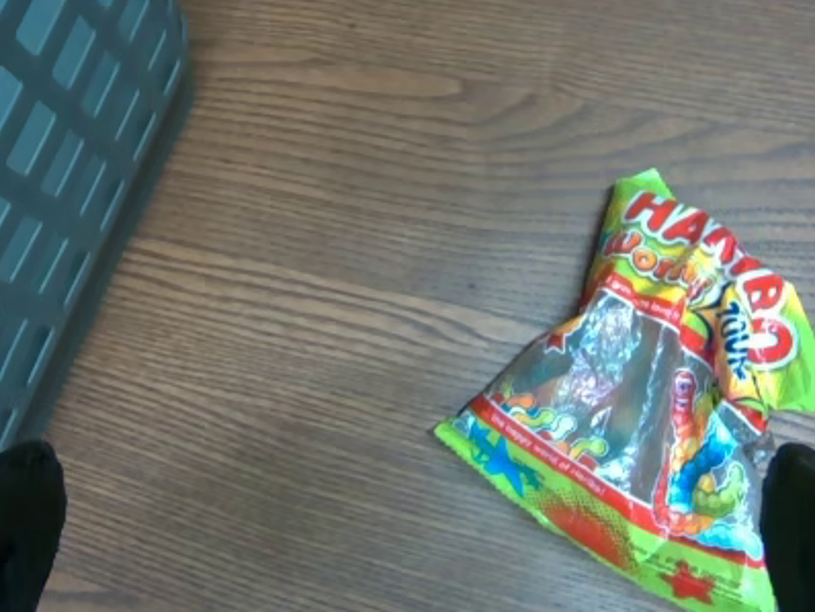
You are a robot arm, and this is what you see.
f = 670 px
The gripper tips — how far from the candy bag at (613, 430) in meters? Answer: 0.194
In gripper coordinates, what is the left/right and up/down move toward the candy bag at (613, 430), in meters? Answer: right by 0.084; down by 0.111
